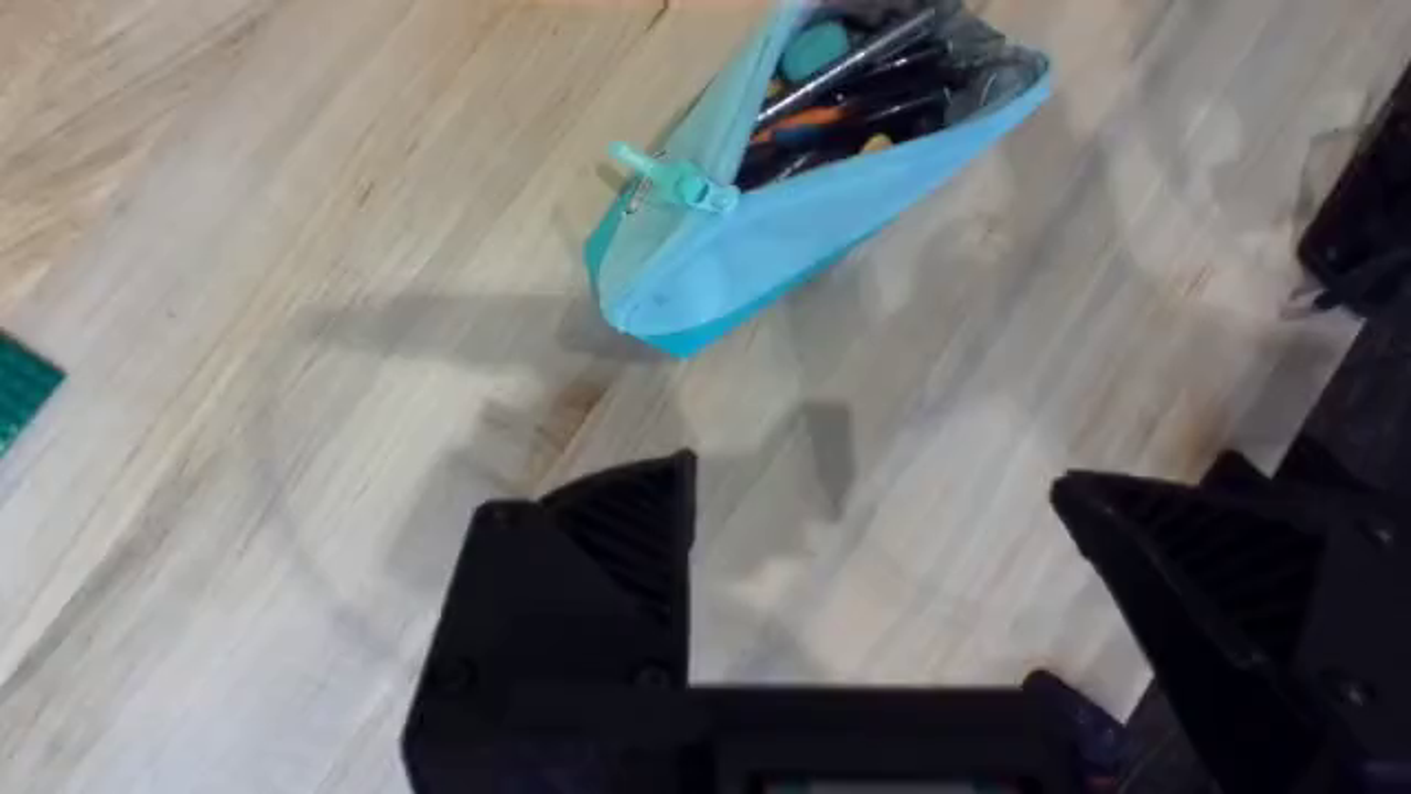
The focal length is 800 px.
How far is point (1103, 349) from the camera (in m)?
0.463
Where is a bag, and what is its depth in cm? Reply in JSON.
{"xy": [702, 245], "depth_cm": 32.6}
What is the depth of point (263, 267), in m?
0.367
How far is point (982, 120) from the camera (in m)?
0.333
